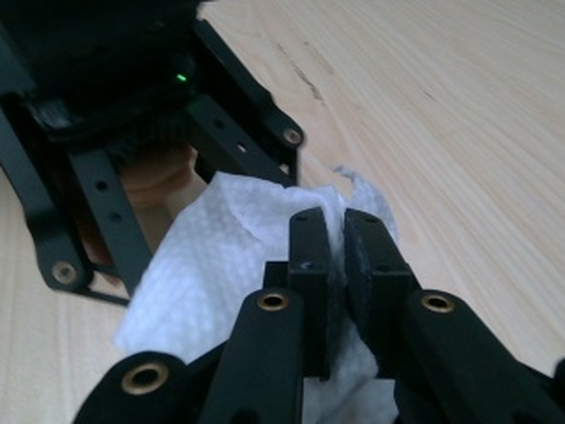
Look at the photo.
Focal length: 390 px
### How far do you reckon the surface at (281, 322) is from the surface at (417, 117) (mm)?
Straight line: 248 millimetres.

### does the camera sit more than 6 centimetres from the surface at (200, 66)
yep

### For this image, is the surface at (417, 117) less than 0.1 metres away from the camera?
nope

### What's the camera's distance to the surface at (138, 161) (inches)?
About 6.1 inches.

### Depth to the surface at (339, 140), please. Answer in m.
0.258 metres from the camera.

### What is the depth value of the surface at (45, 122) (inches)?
Maybe 4.3 inches.

